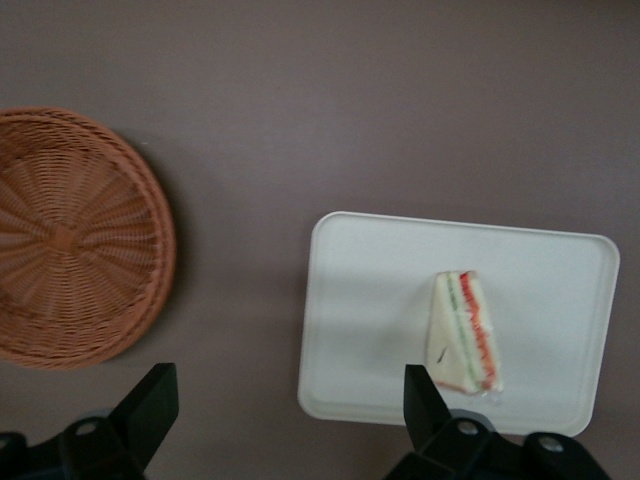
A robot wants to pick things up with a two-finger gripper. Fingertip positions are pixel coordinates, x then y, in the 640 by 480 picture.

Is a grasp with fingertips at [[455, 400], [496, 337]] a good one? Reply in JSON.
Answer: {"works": false, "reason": "slips"}

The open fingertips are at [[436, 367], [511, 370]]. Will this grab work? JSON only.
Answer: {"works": true}

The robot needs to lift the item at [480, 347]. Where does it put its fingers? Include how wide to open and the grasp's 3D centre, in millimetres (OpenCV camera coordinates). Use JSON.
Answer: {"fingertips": [[440, 383], [511, 354]], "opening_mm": 82, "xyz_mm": [166, 134, 418]}

